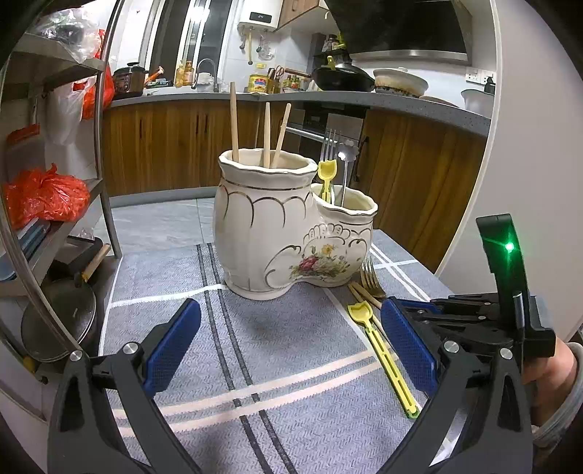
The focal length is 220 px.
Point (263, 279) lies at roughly 8 in from the camera.
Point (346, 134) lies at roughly 27 in from the camera.
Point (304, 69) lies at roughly 63 in from the camera.
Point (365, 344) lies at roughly 7 in from the camera.
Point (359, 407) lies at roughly 5 in from the camera.
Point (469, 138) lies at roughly 13 in from the camera.
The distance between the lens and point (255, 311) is 8 in.
